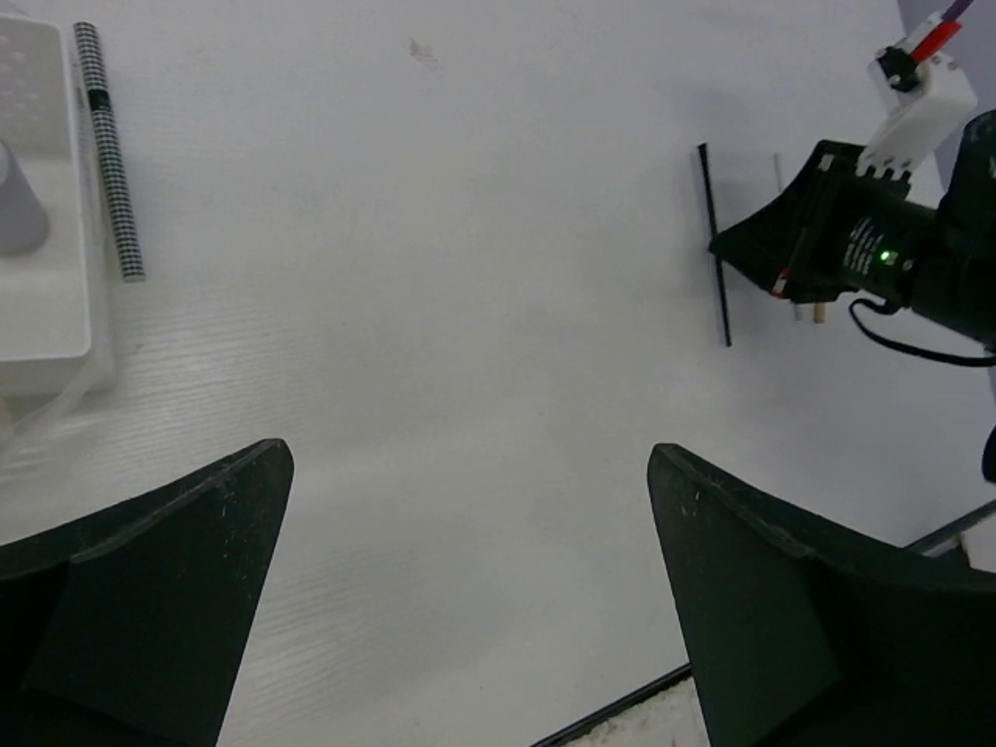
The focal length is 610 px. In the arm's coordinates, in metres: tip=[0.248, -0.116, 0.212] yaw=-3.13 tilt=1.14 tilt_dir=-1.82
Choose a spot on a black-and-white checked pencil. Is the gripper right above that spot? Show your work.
Black-and-white checked pencil: pixel (87, 42)
Spot straight below the gripper: (303, 476)
Gap right in the image ≈ -0.119 m
Gap up in the image ≈ 0.208 m
Image right, in the arm's axes = (cos(yaw), sin(yaw)) = (cos(-3.13), sin(-3.13)) = (-1.000, -0.012)
Image up, in the arm's axes = (-sin(yaw), cos(yaw)) = (0.012, -1.000)
Move = gap right × image right + gap up × image up = -0.119 × (-1.000, -0.012) + 0.208 × (0.012, -1.000) = (0.121, -0.207) m
New position = tip + move = (0.248, -0.116) + (0.121, -0.207) = (0.369, -0.323) m
Distance to move = √(0.121² + (-0.207)²) = 0.240 m
Lined up (within 0.02 m)? 0.240 ≥ 0.02, so no
